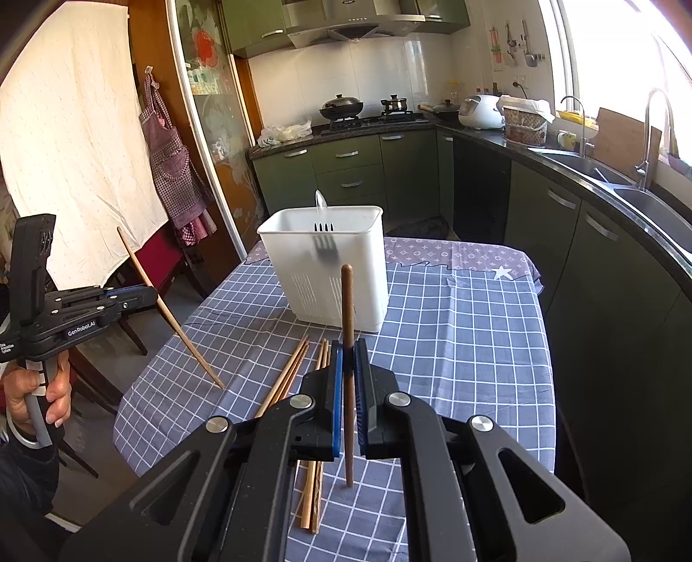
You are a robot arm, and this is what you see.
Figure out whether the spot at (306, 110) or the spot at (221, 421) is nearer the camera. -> The spot at (221, 421) and the spot at (306, 110) differ in depth, and the closer of them is the spot at (221, 421).
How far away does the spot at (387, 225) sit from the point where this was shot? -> From where the picture was taken, the spot at (387, 225) is about 6.5 feet away.
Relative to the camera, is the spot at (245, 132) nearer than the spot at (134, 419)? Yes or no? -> No.
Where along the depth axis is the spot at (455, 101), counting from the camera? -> In camera coordinates, the spot at (455, 101) has a depth of 5.3 feet.
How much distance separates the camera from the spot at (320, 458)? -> From the viewpoint of this photo, the spot at (320, 458) is 0.2 feet away.
